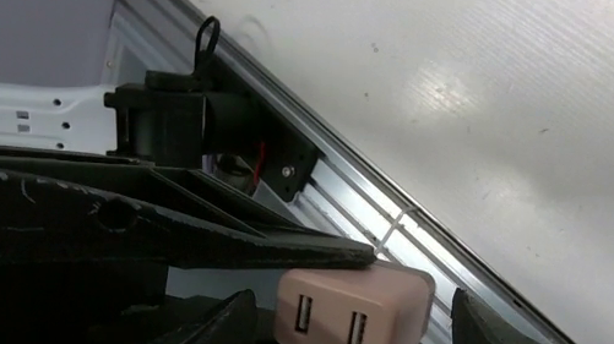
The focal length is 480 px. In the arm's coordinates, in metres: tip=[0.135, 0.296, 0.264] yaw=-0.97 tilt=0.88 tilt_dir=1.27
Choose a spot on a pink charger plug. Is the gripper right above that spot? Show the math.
Pink charger plug: at (353, 316)
Spot straight below the gripper: (351, 300)
Error right in the image ≈ 0.005 m
Error up in the image ≈ -0.002 m
Image right, in the arm's axes = (cos(yaw), sin(yaw)) = (cos(-0.97), sin(-0.97)) = (0.565, -0.825)
Image up, in the arm's axes = (-sin(yaw), cos(yaw)) = (0.825, 0.565)
Move = error right × image right + error up × image up = 0.005 × (0.565, -0.825) + (-0.002) × (0.825, 0.565) = (0.001, -0.005) m
New position = tip + move = (0.135, 0.296) + (0.001, -0.005) = (0.136, 0.291) m
Distance to move = √(0.001² + (-0.005)²) = 0.005 m
Lined up (within 0.02 m)? 0.005 < 0.02, so yes
